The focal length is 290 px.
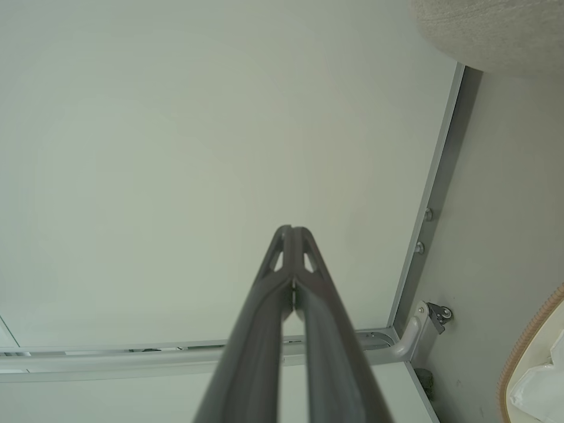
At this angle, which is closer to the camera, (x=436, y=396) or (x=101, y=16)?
(x=101, y=16)

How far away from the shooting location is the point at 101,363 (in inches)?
29.28

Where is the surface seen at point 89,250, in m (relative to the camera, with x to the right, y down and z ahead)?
(-0.471, 0.096, 0.697)

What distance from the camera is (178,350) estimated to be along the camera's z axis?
799mm

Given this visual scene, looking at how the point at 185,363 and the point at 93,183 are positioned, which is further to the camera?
the point at 185,363

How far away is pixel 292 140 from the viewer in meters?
0.633

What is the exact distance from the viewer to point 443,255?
0.768 meters

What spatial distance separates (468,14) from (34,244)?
2.947 feet

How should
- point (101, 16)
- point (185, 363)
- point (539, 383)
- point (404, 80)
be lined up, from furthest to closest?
point (185, 363) → point (404, 80) → point (101, 16) → point (539, 383)

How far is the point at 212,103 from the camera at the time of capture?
1.924ft

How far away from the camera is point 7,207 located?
0.624 metres

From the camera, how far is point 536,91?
1.598 feet

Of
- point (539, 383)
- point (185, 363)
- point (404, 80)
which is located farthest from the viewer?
point (185, 363)

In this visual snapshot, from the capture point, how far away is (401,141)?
0.650m

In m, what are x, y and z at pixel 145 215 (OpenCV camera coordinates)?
(-0.319, 0.011, 0.675)

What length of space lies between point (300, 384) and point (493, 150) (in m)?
0.719

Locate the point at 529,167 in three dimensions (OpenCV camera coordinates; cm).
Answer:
(45.1, -8.0, 51.0)

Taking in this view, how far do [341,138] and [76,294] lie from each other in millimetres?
788

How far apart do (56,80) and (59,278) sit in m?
0.486

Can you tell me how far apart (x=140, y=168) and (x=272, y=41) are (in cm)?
38.1

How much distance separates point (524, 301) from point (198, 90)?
2.444 feet

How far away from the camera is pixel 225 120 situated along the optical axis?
1.982 feet

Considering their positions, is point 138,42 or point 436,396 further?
point 436,396
